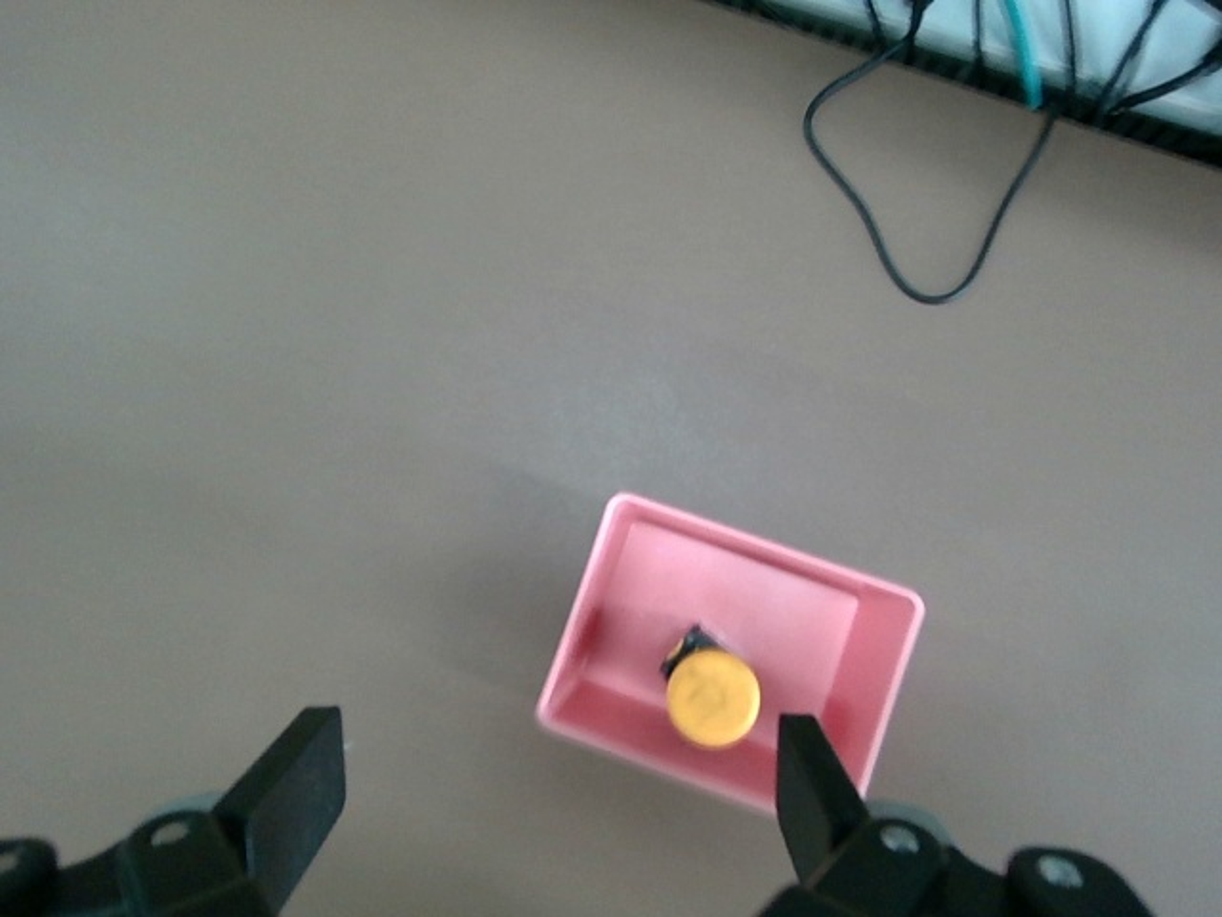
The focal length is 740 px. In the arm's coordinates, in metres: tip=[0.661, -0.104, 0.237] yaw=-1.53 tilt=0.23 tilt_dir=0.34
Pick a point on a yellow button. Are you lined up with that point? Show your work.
Yellow button: pixel (715, 686)
Where the gripper would land: (623, 617)
Error right in the image ≈ 0.043 m
Error up in the image ≈ -0.021 m
Image right, in the arm's axes = (cos(yaw), sin(yaw)) = (cos(-1.53), sin(-1.53)) = (0.041, -0.999)
Image up, in the arm's axes = (-sin(yaw), cos(yaw)) = (0.999, 0.041)
Move = error right × image right + error up × image up = 0.043 × (0.041, -0.999) + (-0.021) × (0.999, 0.041) = (-0.019, -0.044) m
New position = tip + move = (0.661, -0.104) + (-0.019, -0.044) = (0.642, -0.148) m
Distance to move = √((-0.019)² + (-0.044)²) = 0.048 m
Lined up (within 0.02 m)? 0.048 ≥ 0.02, so no
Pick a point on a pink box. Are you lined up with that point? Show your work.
Pink box: pixel (825, 631)
Where the gripper would land: (623, 617)
Error right in the image ≈ 0.107 m
Error up in the image ≈ -0.008 m
Image right, in the arm's axes = (cos(yaw), sin(yaw)) = (cos(-1.53), sin(-1.53)) = (0.041, -0.999)
Image up, in the arm's axes = (-sin(yaw), cos(yaw)) = (0.999, 0.041)
Move = error right × image right + error up × image up = 0.107 × (0.041, -0.999) + (-0.008) × (0.999, 0.041) = (-0.004, -0.107) m
New position = tip + move = (0.661, -0.104) + (-0.004, -0.107) = (0.657, -0.211) m
Distance to move = √((-0.004)² + (-0.107)²) = 0.107 m
Lined up (within 0.02 m)? 0.107 ≥ 0.02, so no
